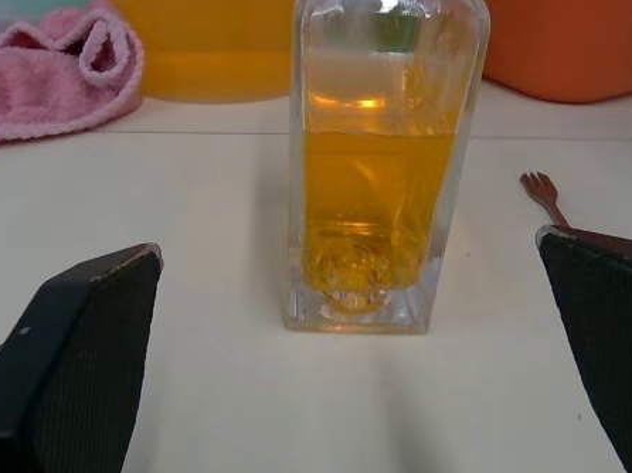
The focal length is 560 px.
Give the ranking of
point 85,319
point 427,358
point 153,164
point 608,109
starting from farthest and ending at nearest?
point 608,109
point 153,164
point 427,358
point 85,319

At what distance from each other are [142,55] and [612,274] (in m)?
0.34

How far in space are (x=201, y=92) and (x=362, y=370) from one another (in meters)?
0.25

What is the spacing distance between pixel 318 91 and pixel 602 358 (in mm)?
110

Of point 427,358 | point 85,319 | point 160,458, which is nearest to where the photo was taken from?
point 85,319

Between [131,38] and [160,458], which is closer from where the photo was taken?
[160,458]

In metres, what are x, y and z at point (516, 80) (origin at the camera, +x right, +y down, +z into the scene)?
(0.150, -0.117, 0.416)

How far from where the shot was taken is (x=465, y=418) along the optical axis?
0.17 metres

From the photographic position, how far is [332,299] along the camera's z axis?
20.3 centimetres

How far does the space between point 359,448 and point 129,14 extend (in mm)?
317

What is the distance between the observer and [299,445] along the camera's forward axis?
0.523 feet

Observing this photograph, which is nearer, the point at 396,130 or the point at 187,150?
the point at 396,130

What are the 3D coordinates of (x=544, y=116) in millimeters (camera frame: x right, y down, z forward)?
(159, -84, 389)

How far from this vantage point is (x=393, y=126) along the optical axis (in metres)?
0.17

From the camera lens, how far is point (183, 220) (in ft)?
0.83

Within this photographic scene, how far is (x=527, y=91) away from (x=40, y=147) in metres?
0.34

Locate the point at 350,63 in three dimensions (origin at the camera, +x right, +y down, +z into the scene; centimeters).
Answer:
(1.0, -5.1, 16.1)

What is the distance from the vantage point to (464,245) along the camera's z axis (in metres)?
0.25

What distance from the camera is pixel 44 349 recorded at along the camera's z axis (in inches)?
2.52

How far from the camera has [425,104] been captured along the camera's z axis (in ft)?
0.55

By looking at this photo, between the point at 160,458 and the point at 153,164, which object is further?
the point at 153,164

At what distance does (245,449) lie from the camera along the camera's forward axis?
0.516ft

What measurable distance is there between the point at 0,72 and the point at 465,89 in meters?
0.30
